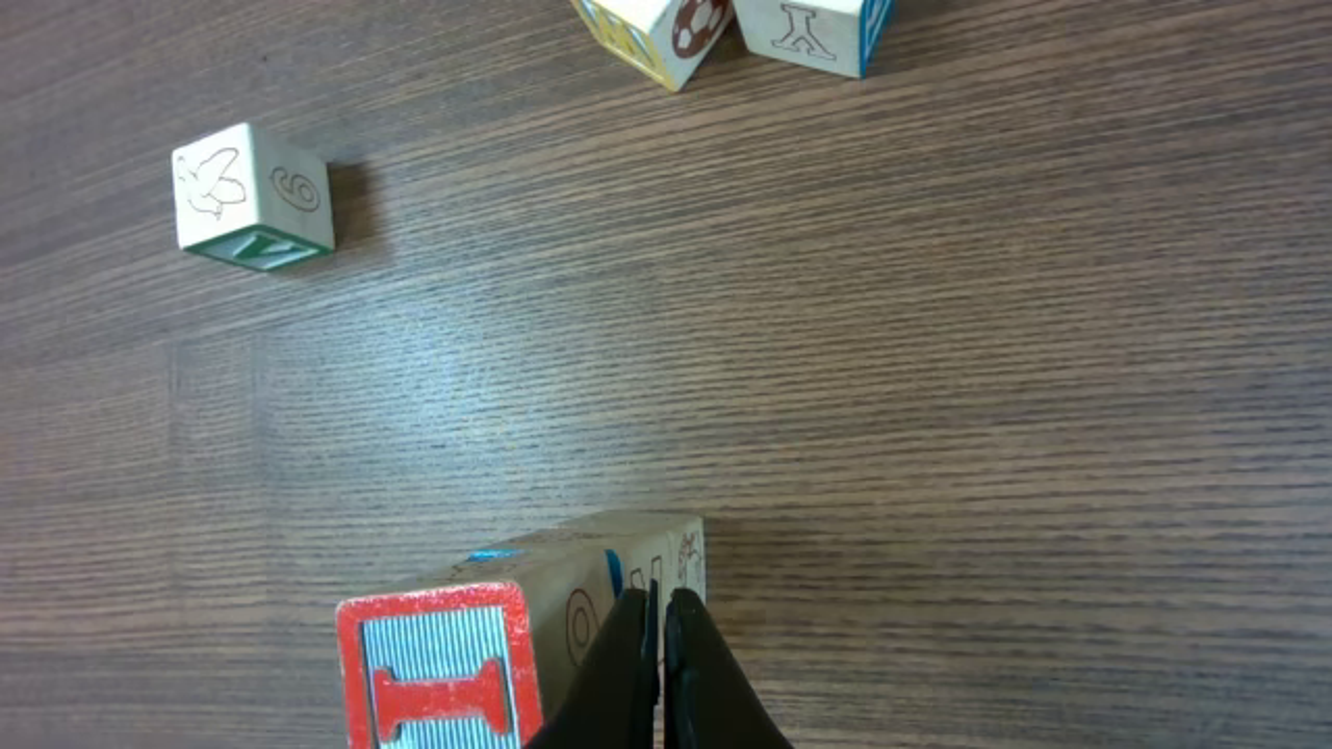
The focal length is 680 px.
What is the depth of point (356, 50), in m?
0.22
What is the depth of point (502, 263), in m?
0.19
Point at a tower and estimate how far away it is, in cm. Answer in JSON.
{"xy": [523, 606], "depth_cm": 8.5}
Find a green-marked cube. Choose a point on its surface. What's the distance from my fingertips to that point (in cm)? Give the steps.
Where the fingertips would meet: at (657, 621), depth ≈ 9.5 cm
Green-marked cube: at (257, 198), depth ≈ 18.5 cm
Ahead = object depth - fingertip depth = 18.5 - 9.5 = 9.0 cm
Right of the fingertips ≈ -11.1 cm
Down from the fingertips ≈ -8.3 cm
Total distance = √(ahead² + right² + down²) = √(9.0² + (-11.1)² + (-8.3)²) = 16.5 cm
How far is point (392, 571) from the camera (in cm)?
19.6
